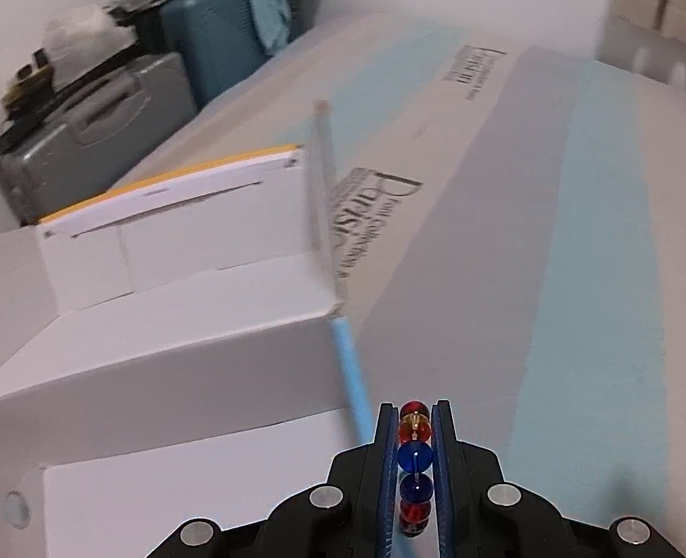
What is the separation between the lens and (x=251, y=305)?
401mm

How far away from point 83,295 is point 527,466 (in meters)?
0.502

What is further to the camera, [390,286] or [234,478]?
[390,286]

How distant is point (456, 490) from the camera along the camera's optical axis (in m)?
0.074

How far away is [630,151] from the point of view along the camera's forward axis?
1.914 ft

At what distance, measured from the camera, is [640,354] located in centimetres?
32.4

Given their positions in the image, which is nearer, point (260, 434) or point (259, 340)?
point (259, 340)

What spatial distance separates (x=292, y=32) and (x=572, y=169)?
0.944 meters

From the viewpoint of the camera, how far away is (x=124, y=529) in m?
0.267

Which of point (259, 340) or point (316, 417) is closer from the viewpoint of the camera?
point (259, 340)

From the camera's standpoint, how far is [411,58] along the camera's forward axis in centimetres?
85.3

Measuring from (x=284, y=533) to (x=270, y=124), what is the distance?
0.730 metres

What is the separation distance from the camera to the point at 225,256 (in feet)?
1.486

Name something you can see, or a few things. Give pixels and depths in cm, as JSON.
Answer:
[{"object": "box", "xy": [145, 348], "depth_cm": 23.7}]

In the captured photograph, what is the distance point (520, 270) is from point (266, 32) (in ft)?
3.101

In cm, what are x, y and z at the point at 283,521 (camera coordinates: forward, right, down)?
(6.5, -1.2, 4.3)

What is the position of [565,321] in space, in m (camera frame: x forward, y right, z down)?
(0.363, 0.215, 0.039)

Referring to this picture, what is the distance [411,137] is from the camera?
0.637 meters
